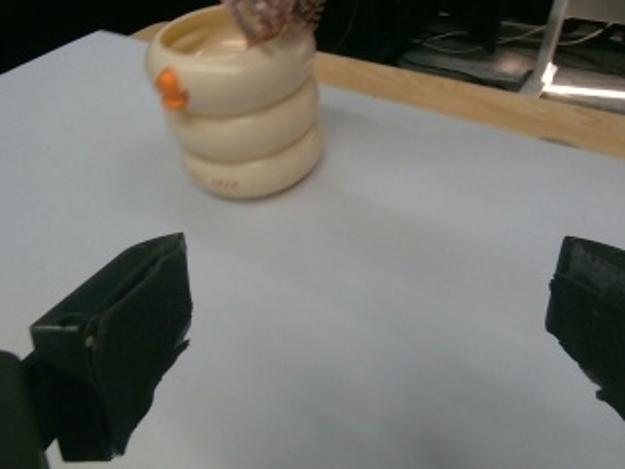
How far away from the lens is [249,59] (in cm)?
22.4

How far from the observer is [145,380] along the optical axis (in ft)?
0.242

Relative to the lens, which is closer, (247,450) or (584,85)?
(247,450)

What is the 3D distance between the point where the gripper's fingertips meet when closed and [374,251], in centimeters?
14.0

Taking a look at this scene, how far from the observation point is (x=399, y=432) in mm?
179

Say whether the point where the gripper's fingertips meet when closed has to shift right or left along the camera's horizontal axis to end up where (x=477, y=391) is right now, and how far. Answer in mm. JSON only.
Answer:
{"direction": "right", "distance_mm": 62}

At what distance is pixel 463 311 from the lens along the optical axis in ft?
0.708

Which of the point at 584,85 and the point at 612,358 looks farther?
the point at 584,85

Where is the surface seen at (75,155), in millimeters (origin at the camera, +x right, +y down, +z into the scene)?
(-194, -65, 353)

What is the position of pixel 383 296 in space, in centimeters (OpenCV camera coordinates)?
(3.8, 3.3, 22.8)

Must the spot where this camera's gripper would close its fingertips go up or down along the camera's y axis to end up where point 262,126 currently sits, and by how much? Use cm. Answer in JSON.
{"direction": "up", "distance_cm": 7.0}

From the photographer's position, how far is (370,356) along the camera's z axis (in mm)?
204

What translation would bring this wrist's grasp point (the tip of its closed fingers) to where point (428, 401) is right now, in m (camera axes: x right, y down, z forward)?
(0.039, 0.068, 0.074)

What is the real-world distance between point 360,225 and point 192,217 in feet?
0.366

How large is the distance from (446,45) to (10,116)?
1800mm

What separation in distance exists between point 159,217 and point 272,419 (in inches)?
6.33

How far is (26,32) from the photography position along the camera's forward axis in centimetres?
104.0

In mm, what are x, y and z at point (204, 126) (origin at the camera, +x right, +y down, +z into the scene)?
(-62, -63, 247)

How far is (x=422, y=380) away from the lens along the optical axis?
0.194 m

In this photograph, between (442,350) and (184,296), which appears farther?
(442,350)

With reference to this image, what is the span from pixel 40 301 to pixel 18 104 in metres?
0.279

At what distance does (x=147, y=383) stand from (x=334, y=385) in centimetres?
13.5

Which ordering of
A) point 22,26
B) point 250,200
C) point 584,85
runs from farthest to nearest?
point 584,85 → point 22,26 → point 250,200

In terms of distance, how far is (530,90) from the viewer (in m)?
1.468

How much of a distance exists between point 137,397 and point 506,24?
7.062 feet

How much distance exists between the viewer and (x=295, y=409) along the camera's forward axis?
0.190 metres

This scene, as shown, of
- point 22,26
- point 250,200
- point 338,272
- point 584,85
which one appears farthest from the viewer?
point 584,85
